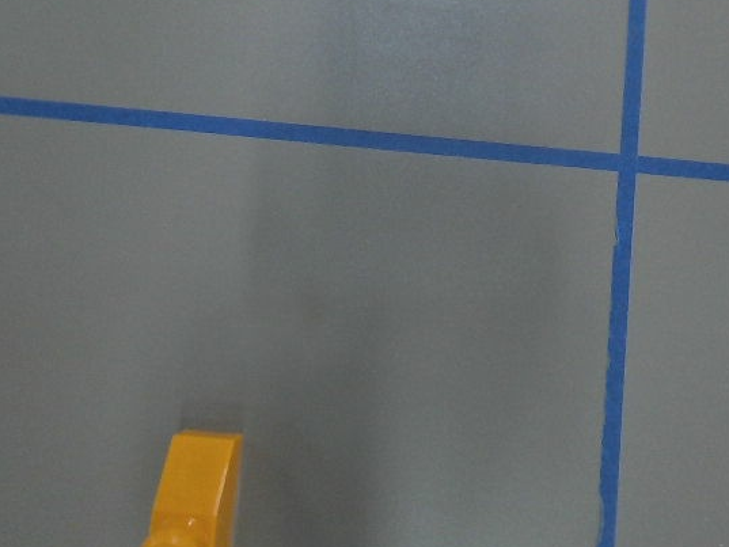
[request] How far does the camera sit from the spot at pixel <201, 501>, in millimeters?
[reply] 303 millimeters
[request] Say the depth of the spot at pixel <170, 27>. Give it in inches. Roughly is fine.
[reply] 14 inches
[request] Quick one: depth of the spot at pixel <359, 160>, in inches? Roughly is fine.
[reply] 14 inches
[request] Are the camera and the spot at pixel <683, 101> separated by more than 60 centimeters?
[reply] no
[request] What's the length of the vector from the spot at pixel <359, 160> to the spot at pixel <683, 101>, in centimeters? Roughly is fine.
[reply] 19 centimeters
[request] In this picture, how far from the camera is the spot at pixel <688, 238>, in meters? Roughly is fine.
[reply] 0.34 meters
